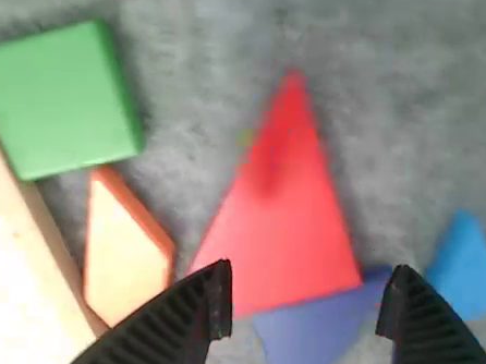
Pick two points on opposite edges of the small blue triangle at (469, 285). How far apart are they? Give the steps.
Real size ~ 2.9 cm
Edges: (443, 233), (485, 316)
Size in pixels = sqrt((485 - 443)**2 + (316 - 233)**2) = 93 px
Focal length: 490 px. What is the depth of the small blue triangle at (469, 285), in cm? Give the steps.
Depth = focal length * real size / size in pixels = 490 * 2.9 / 93 = 15.3 cm
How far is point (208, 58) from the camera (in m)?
0.130
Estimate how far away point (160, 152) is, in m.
0.143
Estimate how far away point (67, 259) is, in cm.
15.9
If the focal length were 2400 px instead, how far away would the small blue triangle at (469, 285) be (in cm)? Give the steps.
Depth = focal length * real size / size in pixels = 2400 * 2.9 / 93 = 74.8 cm
